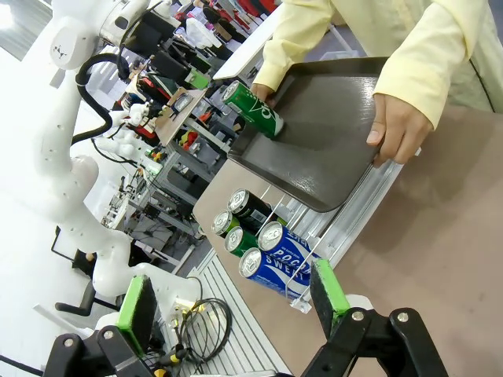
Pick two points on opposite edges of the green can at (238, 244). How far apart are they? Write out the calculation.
True size: about 4.7 cm
Edge pixels: (233, 254), (247, 232)
Apparent size = sqrt((247 - 233)^2 + (254 - 232)^2) = 26 px
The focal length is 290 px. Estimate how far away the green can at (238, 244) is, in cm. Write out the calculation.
Depth = focal length * true size / apparent size = 290 * 4.7 / 26 = 52.4 cm
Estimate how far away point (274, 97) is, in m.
0.676
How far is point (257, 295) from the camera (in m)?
0.606
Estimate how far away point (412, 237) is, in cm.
41.0
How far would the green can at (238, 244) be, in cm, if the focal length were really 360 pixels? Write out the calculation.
Depth = focal length * true size / apparent size = 360 * 4.7 / 26 = 65.1 cm
